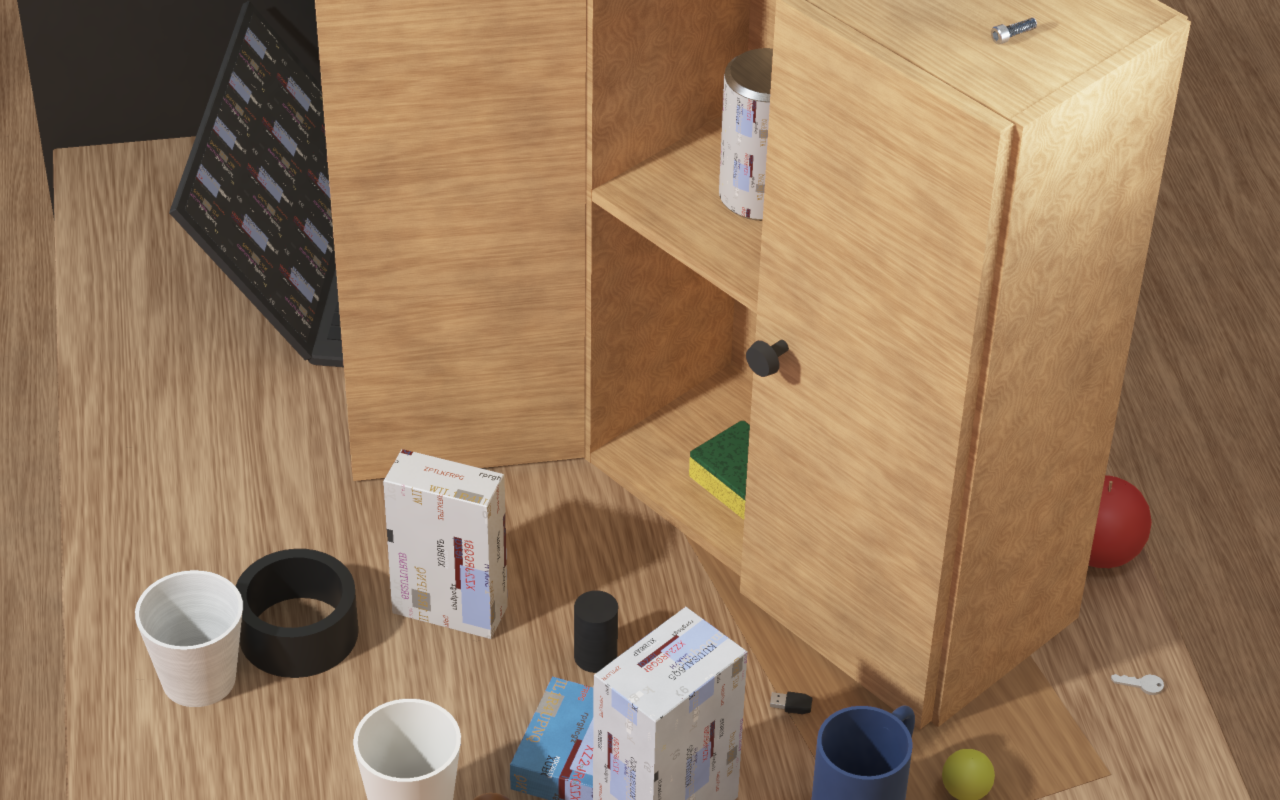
The box located at (558,745) or the bolt located at (1012,30): which one is nearer the camera?
The bolt
For this image, determine the depth of point (651,90). Use cm. Round it.
211 cm
How far away from the viewer does the USB stick located at (792,702) sit? Use cm. Round it.
212 cm
which is nearer, the ball located at (968,774) or point (309,19)
The ball located at (968,774)
